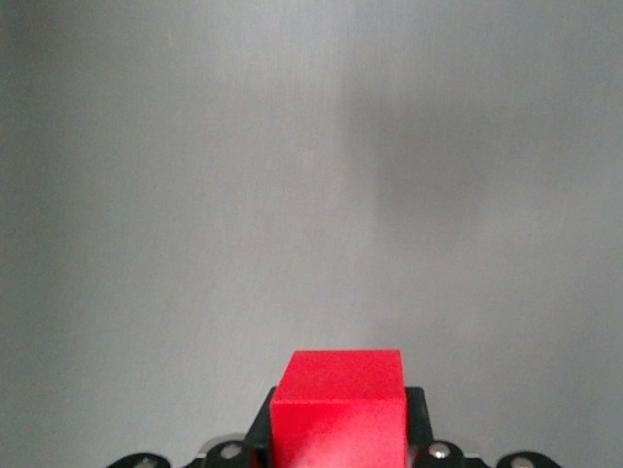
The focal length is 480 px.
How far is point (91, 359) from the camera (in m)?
0.273
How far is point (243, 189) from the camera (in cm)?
25.4
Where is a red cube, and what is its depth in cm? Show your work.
Position in the image: (339, 431)
Edges: (271, 434), (408, 434)
Size in the image = 408 - 271 = 137 px
Physical size ≈ 3.5 cm
Depth = focal length × physical size / size in the image = 480 × 3.5 / 137 = 12.3 cm
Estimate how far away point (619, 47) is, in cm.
23.6
